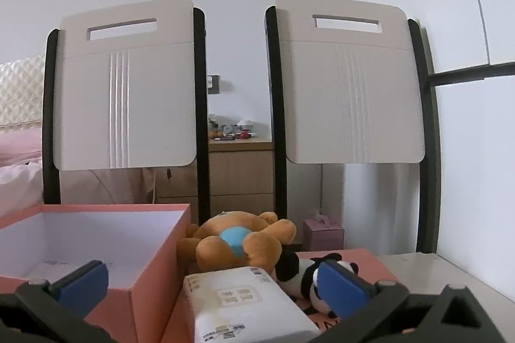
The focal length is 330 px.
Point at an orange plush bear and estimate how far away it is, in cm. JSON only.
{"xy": [219, 250], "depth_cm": 34.2}
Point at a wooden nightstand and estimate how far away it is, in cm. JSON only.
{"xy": [241, 166], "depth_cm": 103.8}
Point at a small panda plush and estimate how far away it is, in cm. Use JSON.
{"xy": [296, 275], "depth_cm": 35.8}
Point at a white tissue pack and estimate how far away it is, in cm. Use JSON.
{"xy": [238, 308], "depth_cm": 24.4}
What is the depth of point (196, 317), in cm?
24.5
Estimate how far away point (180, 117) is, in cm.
58.0
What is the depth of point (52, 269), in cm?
54.2
